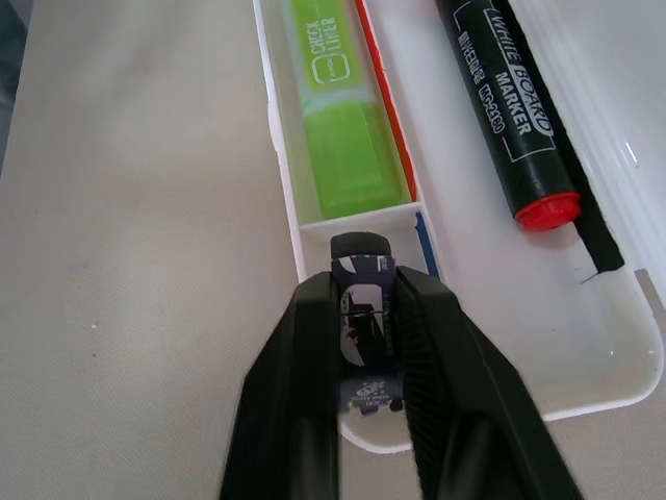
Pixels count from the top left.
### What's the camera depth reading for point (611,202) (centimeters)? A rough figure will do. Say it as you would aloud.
Twelve centimetres

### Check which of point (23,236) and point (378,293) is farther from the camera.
Point (23,236)

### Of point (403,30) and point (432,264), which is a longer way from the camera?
Point (403,30)

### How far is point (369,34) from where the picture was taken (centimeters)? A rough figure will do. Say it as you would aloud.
Fourteen centimetres

